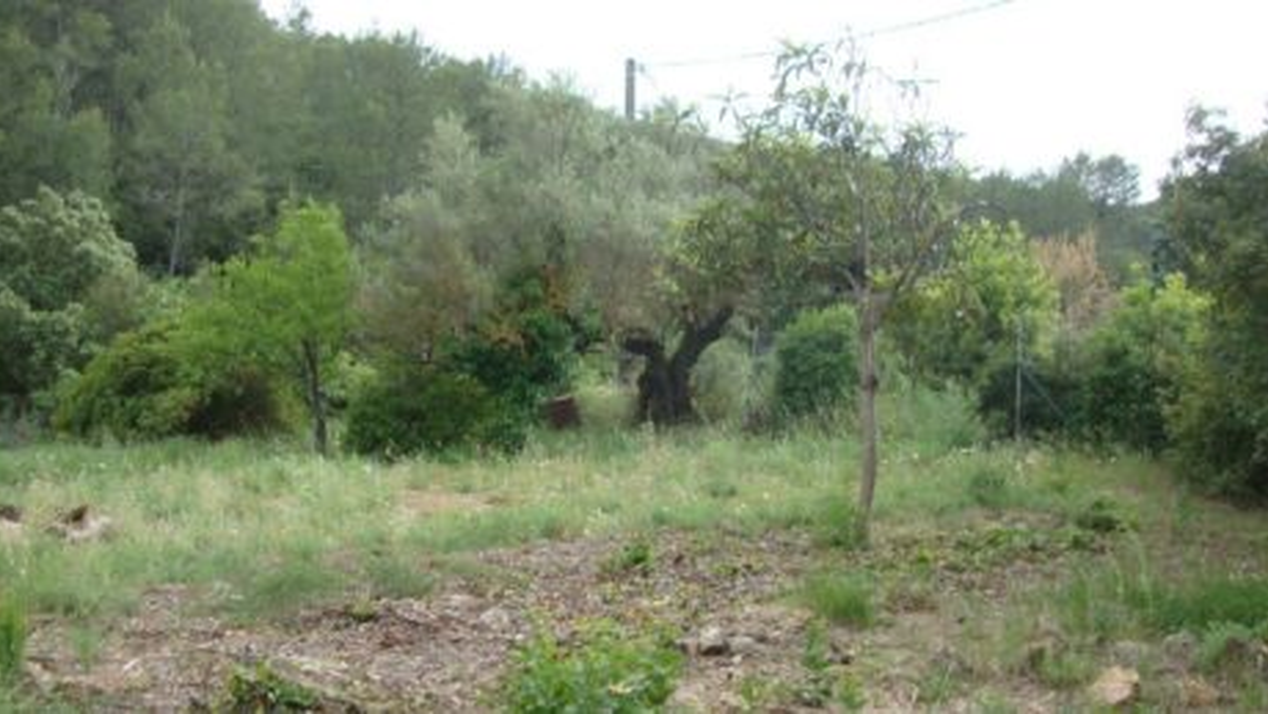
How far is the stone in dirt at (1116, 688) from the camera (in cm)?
521.9
